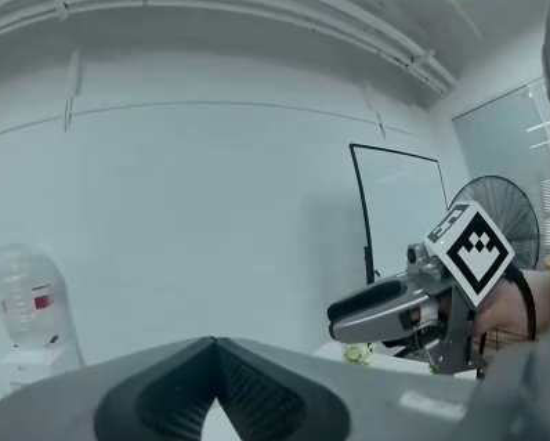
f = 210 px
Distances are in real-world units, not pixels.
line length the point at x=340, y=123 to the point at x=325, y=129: 7.8 inches.
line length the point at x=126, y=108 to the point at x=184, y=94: 14.4 inches.
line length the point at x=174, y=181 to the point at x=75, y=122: 28.4 inches.
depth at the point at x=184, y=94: 43.5 inches.
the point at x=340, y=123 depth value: 64.8 inches.
